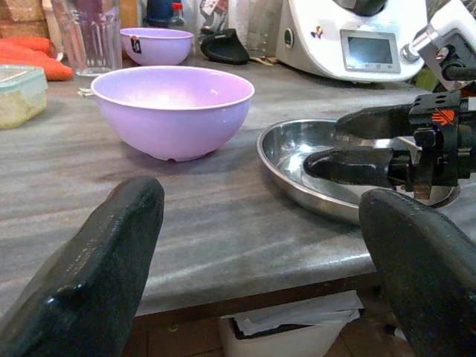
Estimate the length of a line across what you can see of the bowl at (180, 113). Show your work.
True size ≈ 11.6 cm
Edge pixels: (102, 113), (246, 113)
Size in pixels = 246 - 102 = 144 px
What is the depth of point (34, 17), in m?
0.547
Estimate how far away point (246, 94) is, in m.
0.277
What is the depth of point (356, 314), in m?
0.684
